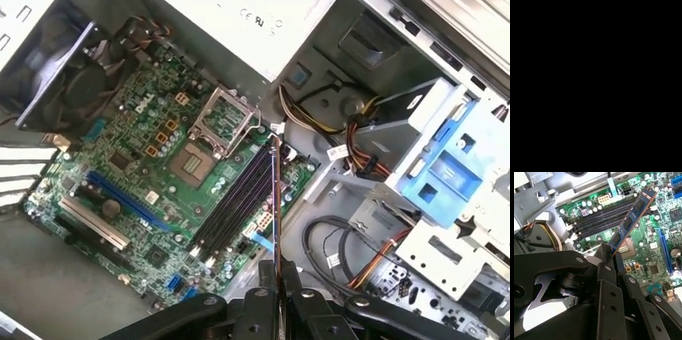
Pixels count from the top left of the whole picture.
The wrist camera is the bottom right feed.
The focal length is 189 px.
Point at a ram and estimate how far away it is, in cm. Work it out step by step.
Location: (635, 212)
Edges: (610, 246), (652, 189)
Span in pixels = √((652 − 610)² + (246 − 189)²) = 71 px
Physical span ≈ 5.5 cm
Depth = focal length × physical span / span in pixels = 189 × 5.5 / 71 = 14.6 cm
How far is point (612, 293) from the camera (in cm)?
9.4
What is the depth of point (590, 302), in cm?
9.4
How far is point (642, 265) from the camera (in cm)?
39.0
